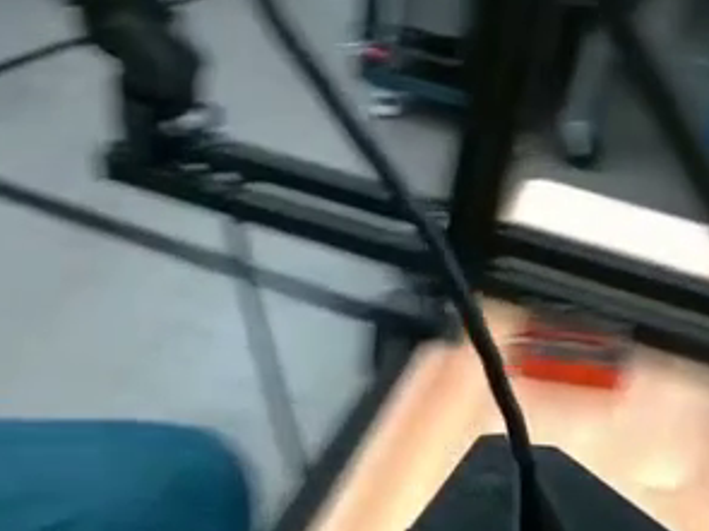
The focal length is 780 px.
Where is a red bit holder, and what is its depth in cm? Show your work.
Position in the image: (570, 349)
Edges: (514, 338), (627, 357)
Apparent size = sqrt((627 - 514)^2 + (357 - 338)^2) = 115 px
Physical size ≈ 6.8 cm
Depth = focal length * physical size / apparent size = 780 * 6.8 / 115 = 46.1 cm
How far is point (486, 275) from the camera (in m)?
0.507
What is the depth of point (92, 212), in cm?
181.2
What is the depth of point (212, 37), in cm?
275.6
